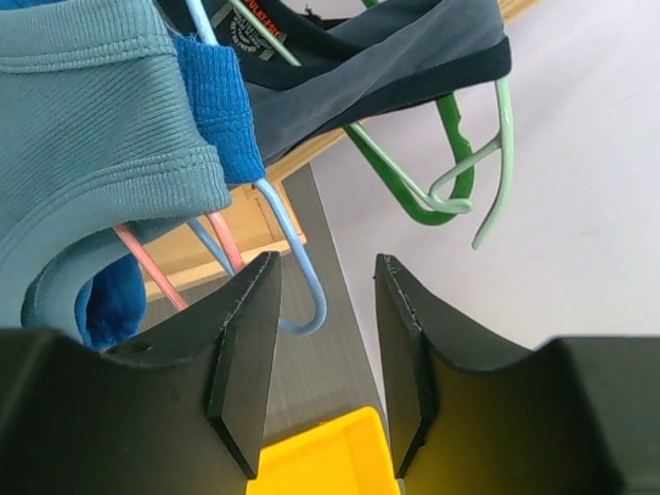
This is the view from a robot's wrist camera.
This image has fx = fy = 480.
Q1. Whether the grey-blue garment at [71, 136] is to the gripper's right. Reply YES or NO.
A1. NO

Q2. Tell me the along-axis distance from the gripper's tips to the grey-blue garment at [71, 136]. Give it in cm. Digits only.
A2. 2.2

